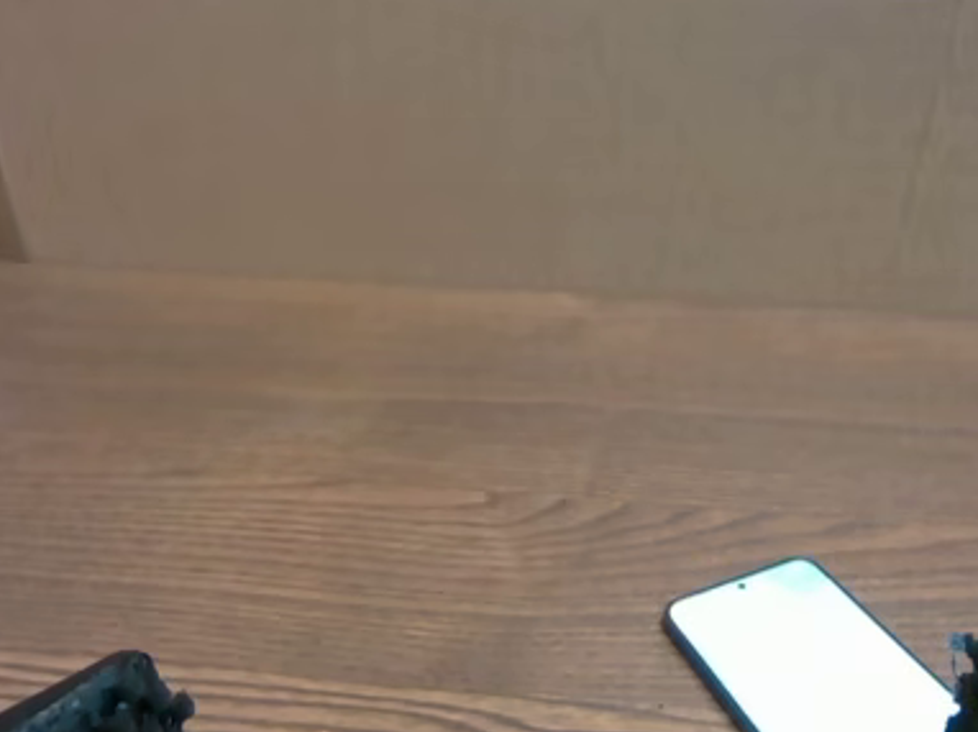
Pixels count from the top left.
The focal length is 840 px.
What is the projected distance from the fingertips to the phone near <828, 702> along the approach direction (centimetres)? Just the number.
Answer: 15.0
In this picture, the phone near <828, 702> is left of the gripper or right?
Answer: right
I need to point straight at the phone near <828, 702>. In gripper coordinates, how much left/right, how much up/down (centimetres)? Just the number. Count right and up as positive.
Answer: 9.4, -15.8
